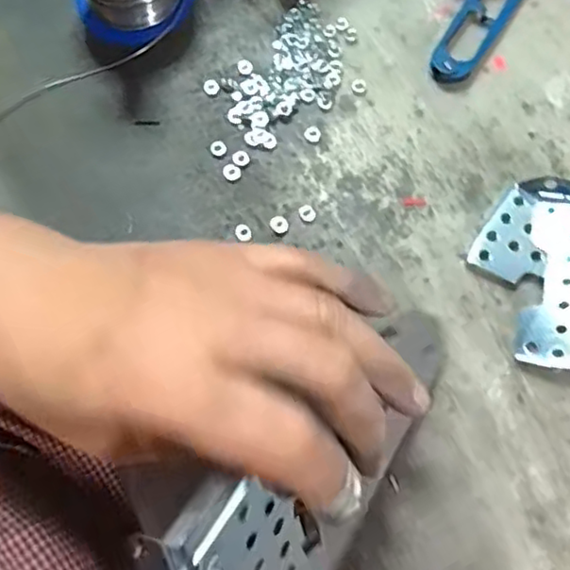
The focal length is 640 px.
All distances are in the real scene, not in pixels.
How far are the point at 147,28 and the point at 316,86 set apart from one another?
0.320ft

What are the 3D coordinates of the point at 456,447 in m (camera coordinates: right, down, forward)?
(0.069, 0.062, 0.277)

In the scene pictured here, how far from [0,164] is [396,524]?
24.0cm

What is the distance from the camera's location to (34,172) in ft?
1.009

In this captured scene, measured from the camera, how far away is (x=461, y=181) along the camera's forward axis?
0.299 metres

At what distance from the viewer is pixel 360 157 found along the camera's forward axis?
11.94 inches

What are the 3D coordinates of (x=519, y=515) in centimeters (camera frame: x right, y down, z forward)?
(9.0, 8.5, 27.1)

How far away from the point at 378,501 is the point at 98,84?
235 mm

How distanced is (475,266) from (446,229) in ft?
0.067

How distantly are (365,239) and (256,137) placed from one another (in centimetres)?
7.3

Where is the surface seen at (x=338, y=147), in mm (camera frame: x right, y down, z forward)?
(26, -68, 304)

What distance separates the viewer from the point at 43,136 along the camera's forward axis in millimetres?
313

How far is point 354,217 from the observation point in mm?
297

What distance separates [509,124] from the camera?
0.304 meters

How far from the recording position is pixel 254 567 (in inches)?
7.77

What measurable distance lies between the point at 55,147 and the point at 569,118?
0.839 feet

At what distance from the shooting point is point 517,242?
0.938 feet

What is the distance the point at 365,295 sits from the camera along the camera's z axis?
9.00 inches
